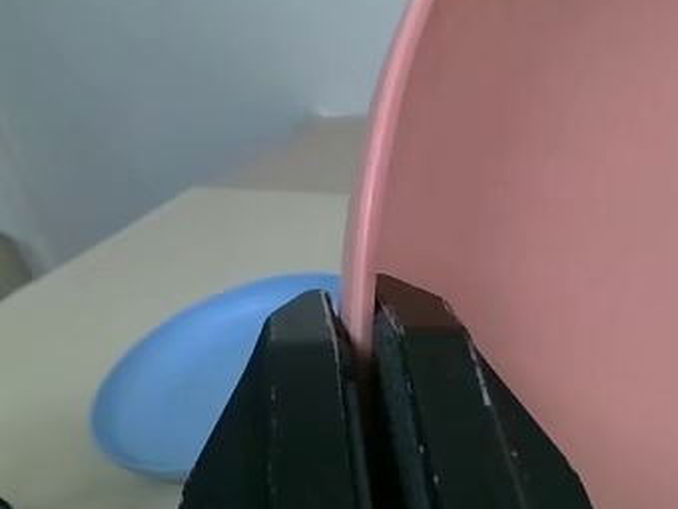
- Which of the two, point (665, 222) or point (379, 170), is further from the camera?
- point (665, 222)
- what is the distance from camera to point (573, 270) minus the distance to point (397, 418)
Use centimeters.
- 5.5 cm
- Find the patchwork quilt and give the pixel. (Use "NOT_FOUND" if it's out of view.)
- NOT_FOUND
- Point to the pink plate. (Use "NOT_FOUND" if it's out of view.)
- (667, 182)
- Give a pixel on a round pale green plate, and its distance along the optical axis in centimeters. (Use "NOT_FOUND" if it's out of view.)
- NOT_FOUND
